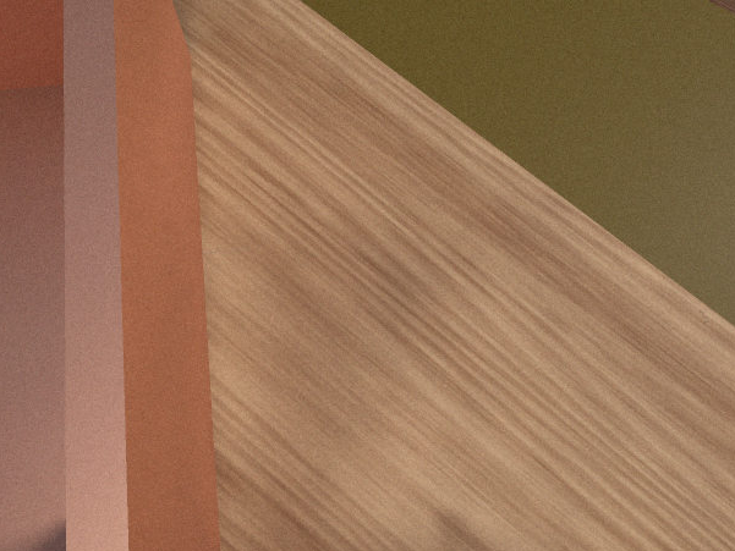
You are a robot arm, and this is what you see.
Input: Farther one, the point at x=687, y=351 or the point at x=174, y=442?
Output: the point at x=687, y=351
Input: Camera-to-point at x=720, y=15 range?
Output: ~20.6 cm
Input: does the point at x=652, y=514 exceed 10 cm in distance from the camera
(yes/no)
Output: yes
